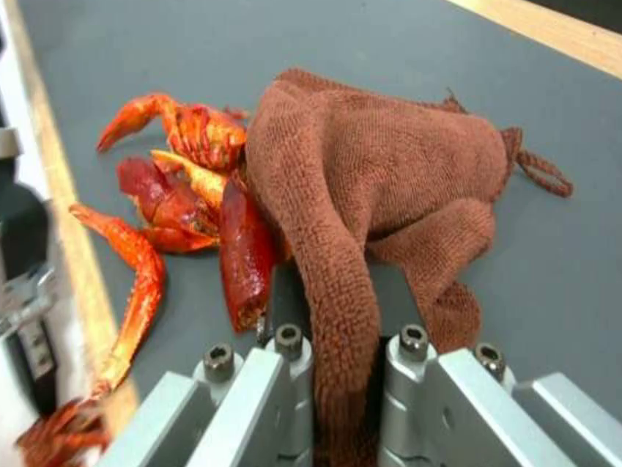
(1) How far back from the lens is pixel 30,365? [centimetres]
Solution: 22.2 centimetres from the camera.
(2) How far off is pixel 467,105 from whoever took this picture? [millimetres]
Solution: 261 millimetres from the camera.
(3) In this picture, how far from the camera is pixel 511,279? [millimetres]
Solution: It's about 162 millimetres away.
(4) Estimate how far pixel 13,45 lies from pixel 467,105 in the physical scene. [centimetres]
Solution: That's roughly 34.4 centimetres.
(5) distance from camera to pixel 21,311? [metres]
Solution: I'd estimate 0.211 metres.
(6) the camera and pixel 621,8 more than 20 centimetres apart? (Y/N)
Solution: Y
